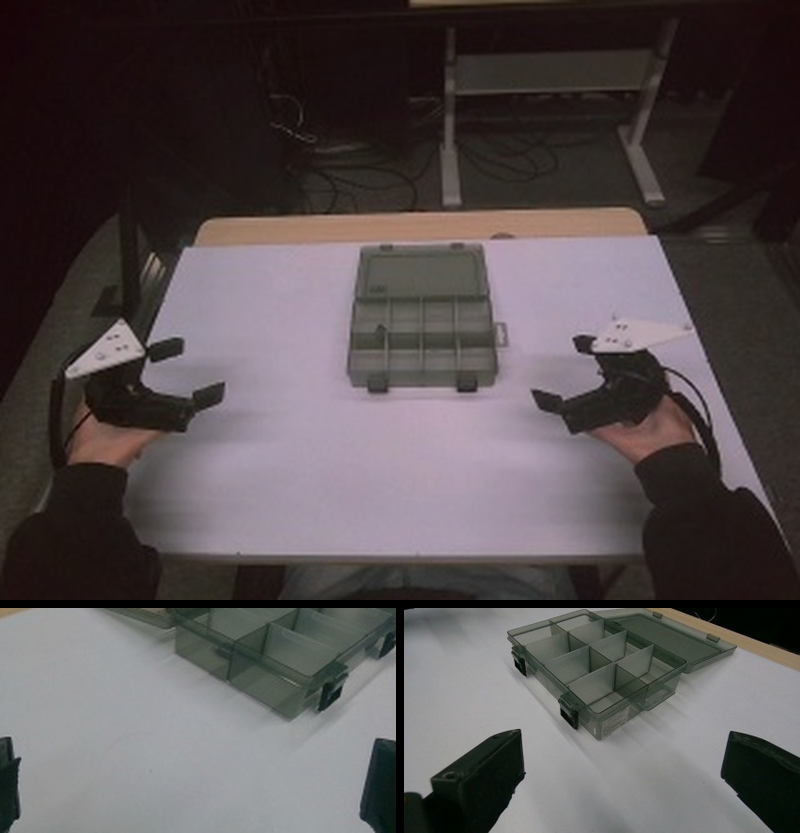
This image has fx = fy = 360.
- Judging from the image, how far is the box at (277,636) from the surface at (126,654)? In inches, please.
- 5.3 inches
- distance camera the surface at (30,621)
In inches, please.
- 13.8 inches
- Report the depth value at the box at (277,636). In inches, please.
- 12.0 inches
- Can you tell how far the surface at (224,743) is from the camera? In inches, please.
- 10.1 inches
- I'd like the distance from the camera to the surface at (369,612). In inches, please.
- 13.5 inches
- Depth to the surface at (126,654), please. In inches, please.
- 12.7 inches
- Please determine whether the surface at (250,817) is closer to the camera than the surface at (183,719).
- yes
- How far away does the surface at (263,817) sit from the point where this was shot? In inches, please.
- 8.5 inches
